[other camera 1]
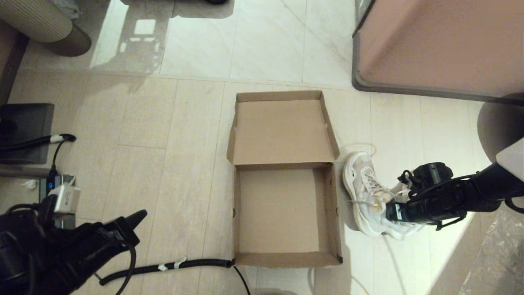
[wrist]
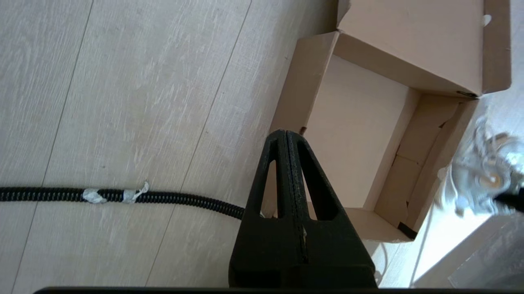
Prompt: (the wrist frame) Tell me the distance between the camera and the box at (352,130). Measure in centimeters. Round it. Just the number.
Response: 55

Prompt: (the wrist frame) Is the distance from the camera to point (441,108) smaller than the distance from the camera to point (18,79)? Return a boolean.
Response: False

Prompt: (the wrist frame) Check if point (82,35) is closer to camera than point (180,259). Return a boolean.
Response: True

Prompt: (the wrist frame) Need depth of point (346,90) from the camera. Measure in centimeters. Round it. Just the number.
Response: 52

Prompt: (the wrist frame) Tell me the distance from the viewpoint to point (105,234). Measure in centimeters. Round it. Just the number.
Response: 46

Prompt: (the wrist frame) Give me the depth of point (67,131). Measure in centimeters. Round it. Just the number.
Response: 40

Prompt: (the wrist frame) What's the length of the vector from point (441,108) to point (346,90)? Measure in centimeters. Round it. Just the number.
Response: 20

